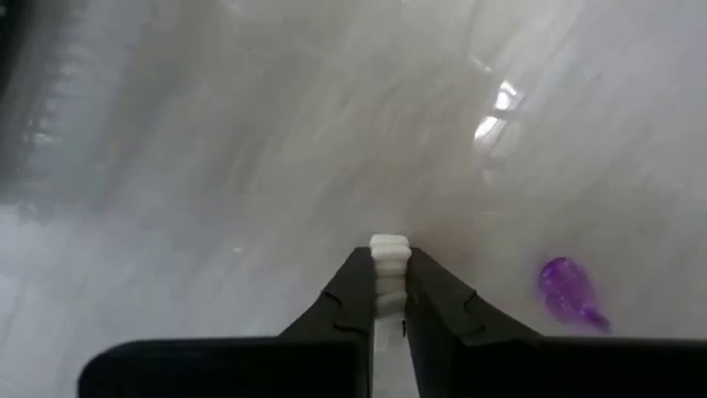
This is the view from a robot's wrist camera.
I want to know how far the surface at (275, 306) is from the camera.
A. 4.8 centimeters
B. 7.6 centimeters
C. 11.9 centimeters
C
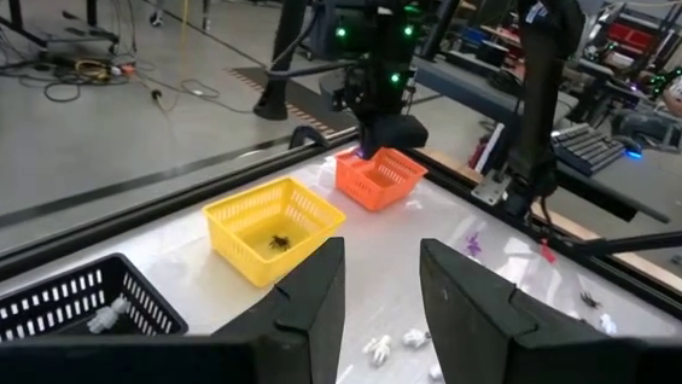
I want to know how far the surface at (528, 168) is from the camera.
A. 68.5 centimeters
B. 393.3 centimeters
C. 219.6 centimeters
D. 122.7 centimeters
A
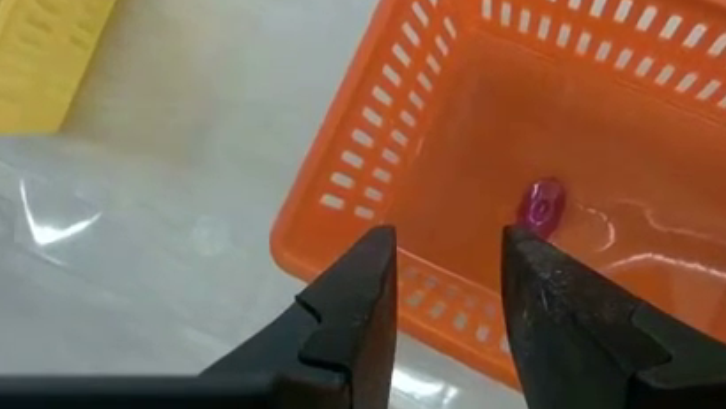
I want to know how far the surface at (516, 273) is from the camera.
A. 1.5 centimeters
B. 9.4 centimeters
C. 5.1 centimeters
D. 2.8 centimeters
B
